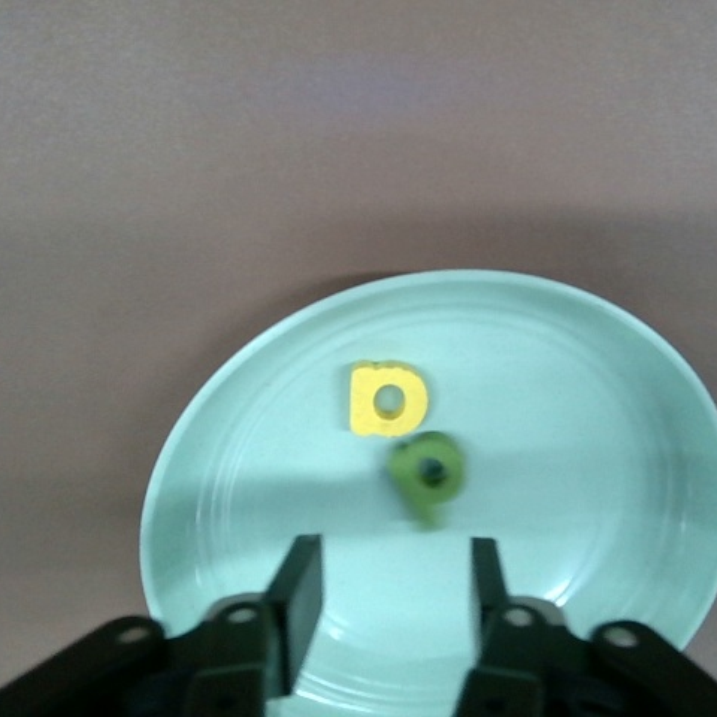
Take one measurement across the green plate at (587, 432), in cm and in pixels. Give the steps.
Real size ~ 18.9 cm
Edge pixels: (143, 576), (714, 409)
Size in pixels = sqrt((714 - 143)**2 + (576 - 409)**2) = 595 px
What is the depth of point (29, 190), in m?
0.17
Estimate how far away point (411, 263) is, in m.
0.19
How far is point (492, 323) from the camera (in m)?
0.18
